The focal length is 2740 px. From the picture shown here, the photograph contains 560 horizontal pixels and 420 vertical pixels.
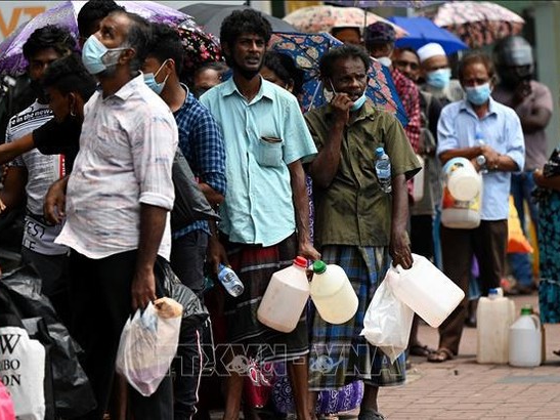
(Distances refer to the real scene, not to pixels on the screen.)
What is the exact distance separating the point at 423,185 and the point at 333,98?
5.96 metres

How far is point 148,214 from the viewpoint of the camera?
1108cm

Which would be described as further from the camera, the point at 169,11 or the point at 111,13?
the point at 169,11

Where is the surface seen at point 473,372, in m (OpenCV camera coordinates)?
(1.28, 1.07, 18.16)

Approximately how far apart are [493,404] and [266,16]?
288cm

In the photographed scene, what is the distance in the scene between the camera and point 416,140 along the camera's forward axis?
19397 millimetres

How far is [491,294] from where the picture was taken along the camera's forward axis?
62.1 ft

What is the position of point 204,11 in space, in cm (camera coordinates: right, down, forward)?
(-51, -134, 1852)

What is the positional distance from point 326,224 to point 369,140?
492 mm

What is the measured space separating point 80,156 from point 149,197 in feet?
1.72

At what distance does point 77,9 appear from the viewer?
52.3ft

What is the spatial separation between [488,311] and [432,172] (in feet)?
7.79

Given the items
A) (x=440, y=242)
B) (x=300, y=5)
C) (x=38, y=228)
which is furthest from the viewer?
(x=300, y=5)

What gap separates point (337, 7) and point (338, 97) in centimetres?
815

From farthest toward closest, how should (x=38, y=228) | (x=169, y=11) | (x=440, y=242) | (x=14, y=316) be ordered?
(x=440, y=242)
(x=169, y=11)
(x=38, y=228)
(x=14, y=316)

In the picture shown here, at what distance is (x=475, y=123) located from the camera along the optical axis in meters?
19.7

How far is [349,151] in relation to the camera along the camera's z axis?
14.3 metres

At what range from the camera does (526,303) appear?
2489cm

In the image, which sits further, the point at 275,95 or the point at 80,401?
the point at 275,95

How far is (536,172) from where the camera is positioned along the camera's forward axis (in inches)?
732

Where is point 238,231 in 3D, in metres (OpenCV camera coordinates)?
(-0.21, 0.10, 13.57)

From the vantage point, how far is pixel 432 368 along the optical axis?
18687 millimetres
